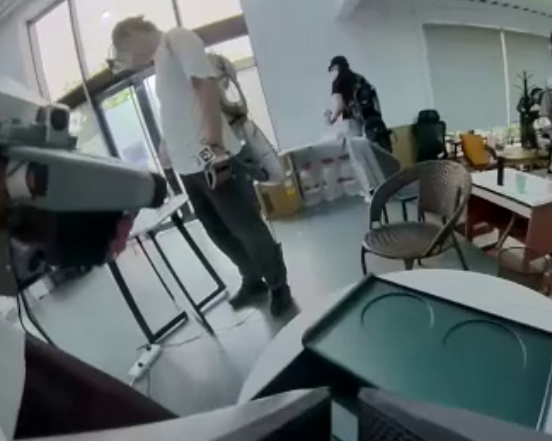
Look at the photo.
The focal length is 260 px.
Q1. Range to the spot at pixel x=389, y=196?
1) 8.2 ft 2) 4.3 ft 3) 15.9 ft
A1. 2

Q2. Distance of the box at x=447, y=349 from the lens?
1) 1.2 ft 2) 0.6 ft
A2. 2

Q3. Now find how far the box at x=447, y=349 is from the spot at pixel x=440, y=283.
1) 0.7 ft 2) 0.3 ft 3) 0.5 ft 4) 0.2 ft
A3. 1

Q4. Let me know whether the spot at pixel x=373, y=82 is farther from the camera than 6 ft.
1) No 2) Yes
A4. 2

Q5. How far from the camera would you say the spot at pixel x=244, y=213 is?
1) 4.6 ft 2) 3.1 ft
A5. 1

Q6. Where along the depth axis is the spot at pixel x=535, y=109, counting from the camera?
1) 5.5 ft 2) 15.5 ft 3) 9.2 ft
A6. 3

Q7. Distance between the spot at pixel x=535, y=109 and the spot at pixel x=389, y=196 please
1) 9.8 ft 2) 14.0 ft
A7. 2

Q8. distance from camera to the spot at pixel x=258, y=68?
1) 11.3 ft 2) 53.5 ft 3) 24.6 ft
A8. 1

